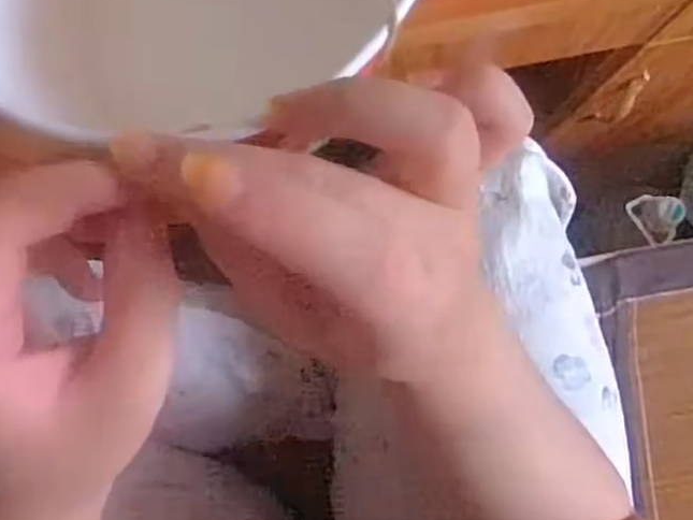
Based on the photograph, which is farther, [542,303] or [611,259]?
[611,259]

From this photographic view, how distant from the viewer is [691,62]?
872 millimetres

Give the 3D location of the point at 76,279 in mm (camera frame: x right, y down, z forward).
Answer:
(-71, 5, 192)

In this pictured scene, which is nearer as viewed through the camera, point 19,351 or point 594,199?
point 19,351

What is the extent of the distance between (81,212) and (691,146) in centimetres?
94.4

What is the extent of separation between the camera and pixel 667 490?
0.67m

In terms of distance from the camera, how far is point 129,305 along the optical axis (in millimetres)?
200

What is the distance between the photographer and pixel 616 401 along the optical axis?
485 mm

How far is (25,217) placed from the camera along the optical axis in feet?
0.59

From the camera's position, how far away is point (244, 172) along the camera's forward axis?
0.15m

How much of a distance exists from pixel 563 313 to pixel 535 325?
0.079 ft

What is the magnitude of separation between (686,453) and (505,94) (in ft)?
1.92

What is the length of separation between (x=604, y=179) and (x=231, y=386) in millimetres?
587

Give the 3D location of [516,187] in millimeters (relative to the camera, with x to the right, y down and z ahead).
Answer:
(112, -48, 466)

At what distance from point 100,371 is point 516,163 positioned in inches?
13.19

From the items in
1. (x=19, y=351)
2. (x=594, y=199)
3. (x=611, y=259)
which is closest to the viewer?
(x=19, y=351)

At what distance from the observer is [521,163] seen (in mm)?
468

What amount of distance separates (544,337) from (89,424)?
32.6cm

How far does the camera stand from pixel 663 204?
763 mm

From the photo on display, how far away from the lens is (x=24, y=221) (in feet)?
0.59

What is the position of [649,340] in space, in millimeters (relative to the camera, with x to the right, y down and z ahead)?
(291, 76, 679)

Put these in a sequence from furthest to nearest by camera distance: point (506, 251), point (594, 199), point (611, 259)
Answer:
point (594, 199)
point (611, 259)
point (506, 251)
